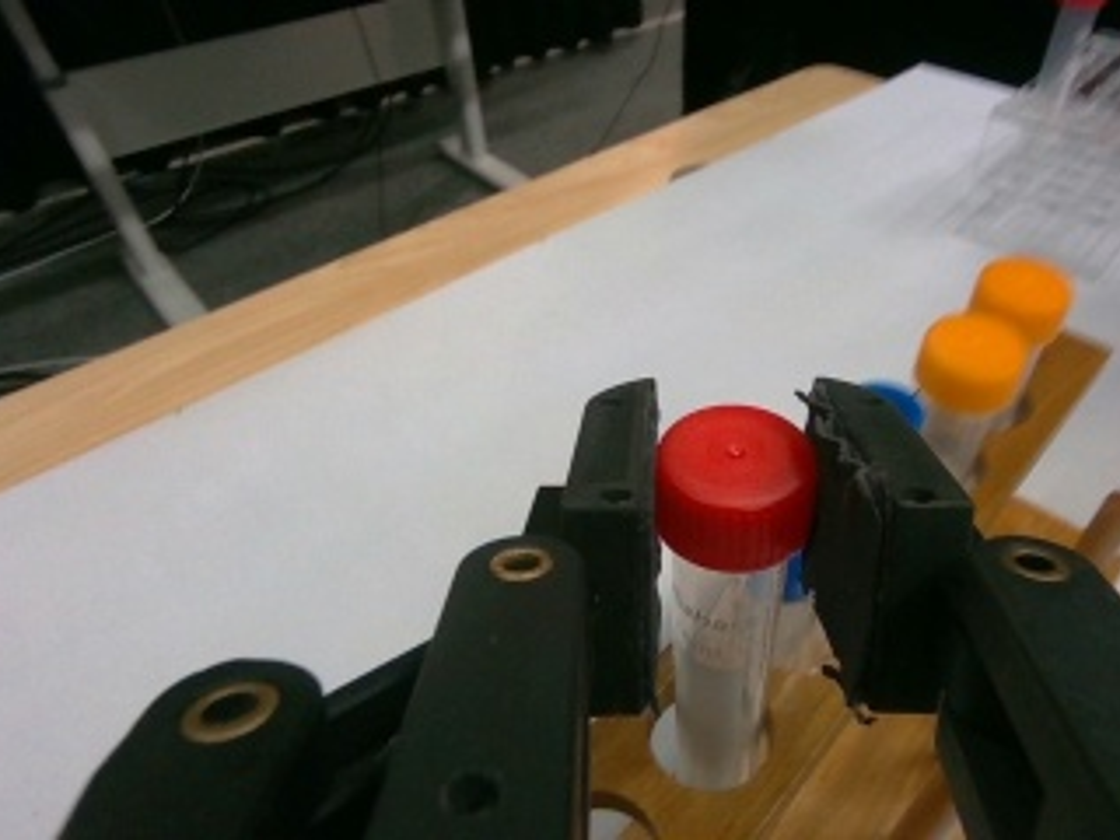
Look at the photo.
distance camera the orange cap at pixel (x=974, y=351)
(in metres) 0.154 metres
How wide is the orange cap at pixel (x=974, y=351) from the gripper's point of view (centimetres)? 2.2 centimetres
